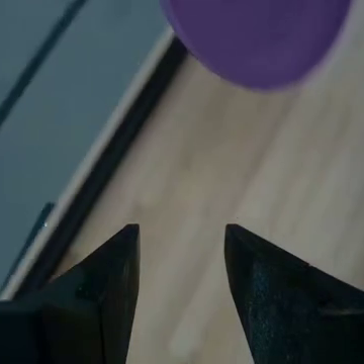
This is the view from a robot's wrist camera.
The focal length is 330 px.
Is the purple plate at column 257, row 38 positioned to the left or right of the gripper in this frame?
right

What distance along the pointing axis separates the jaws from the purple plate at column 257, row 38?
16.3cm

